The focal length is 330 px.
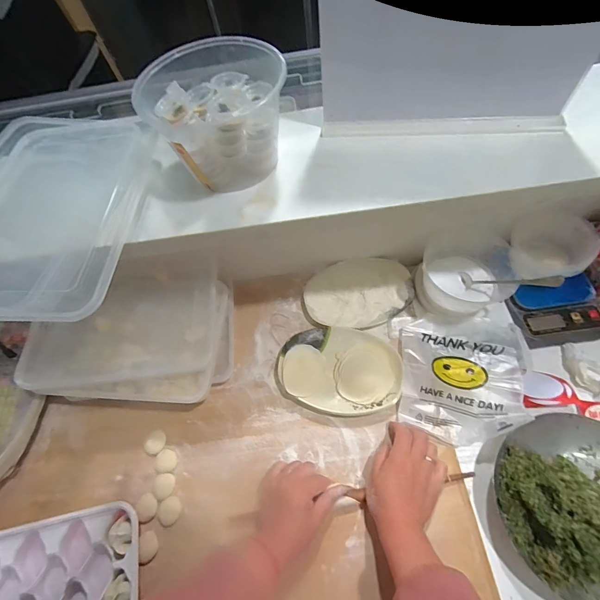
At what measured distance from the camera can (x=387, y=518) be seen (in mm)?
404

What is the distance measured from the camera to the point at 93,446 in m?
0.543

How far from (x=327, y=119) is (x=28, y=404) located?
63.6 centimetres

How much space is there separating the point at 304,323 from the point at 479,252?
13.03 inches

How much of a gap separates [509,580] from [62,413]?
2.354 feet

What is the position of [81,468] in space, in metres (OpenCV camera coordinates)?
(-0.348, 0.269, 0.529)

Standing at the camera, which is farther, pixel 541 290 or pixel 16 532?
pixel 541 290

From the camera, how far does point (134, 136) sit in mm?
439

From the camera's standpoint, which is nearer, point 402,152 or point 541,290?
point 402,152

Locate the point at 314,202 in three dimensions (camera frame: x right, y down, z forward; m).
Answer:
(0.018, -0.118, 0.399)

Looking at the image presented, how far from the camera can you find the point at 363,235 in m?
0.655

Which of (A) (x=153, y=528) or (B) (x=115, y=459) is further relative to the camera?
(B) (x=115, y=459)

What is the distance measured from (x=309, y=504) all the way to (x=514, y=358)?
1.314 feet

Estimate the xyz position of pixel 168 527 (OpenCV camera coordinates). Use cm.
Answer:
(-18.9, 32.7, 47.6)

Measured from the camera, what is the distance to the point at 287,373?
54.3cm

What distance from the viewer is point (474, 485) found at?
493 millimetres

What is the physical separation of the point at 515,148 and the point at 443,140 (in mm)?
86

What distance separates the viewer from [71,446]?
0.542m

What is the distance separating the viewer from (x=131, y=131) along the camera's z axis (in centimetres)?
44.9

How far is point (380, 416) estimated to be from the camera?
0.518m

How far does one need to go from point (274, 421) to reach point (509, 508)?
0.339m
